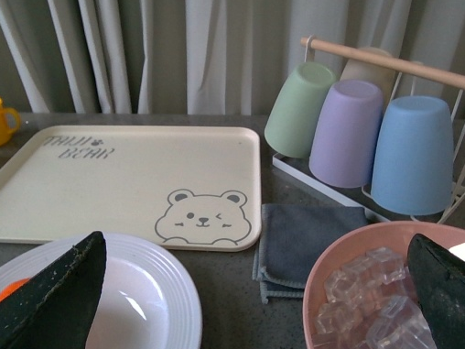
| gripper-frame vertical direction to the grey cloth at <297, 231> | down |
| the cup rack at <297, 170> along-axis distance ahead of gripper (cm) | 36 |
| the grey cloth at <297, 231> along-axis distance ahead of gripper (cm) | 24 |
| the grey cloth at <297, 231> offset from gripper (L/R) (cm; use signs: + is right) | 7 |
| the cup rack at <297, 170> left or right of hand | right |
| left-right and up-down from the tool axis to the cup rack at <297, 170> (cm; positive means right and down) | [9, 19] |
